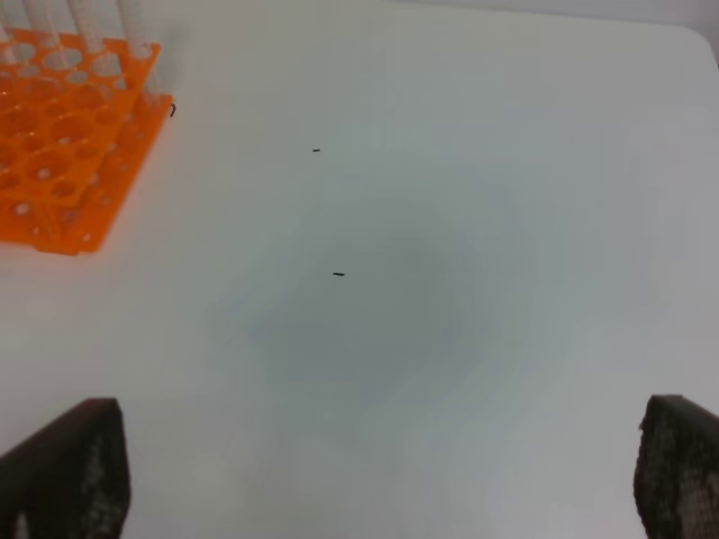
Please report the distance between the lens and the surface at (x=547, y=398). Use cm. 40.7 centimeters
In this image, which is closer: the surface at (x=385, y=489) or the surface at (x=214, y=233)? the surface at (x=385, y=489)
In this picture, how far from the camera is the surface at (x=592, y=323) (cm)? 44.2 centimeters
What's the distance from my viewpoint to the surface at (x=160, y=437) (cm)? 38.7 centimeters
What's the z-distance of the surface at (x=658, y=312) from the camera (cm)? 44.8 centimeters
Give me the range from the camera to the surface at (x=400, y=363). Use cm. 42.0 centimeters
